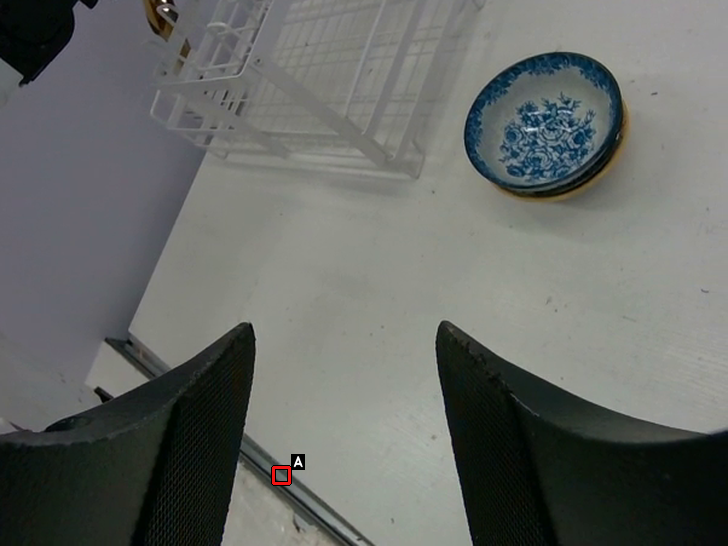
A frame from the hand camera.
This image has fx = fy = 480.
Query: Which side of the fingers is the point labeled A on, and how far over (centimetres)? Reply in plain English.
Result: 7.5 centimeters to the left or so.
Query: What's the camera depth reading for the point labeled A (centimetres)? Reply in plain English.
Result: Around 52.3 centimeters.
